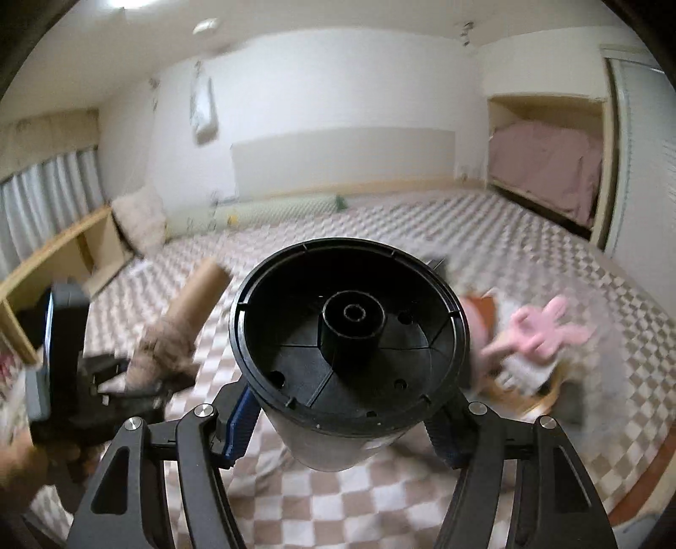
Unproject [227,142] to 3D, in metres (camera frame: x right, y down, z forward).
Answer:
(-0.544, -0.711, 1.025)

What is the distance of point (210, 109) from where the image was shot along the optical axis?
0.877m

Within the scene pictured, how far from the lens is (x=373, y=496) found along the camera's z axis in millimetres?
261

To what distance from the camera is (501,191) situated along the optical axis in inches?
46.35

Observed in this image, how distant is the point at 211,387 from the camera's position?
17.05 inches

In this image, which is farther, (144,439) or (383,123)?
(383,123)

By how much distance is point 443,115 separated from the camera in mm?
1037

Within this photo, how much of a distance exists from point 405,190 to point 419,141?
0.899ft

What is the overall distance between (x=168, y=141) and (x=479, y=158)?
1.669 meters

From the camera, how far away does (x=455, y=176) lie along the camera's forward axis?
1.233 meters

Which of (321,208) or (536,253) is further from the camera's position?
(321,208)

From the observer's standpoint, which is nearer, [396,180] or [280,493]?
[280,493]

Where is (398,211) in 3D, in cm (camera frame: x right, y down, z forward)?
(25.3, -34.2, 109.1)

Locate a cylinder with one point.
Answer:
(349,334)

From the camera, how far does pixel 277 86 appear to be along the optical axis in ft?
2.962

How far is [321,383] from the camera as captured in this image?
8.7 cm

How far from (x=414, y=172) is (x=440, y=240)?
0.566 meters

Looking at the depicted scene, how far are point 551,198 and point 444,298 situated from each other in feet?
3.783
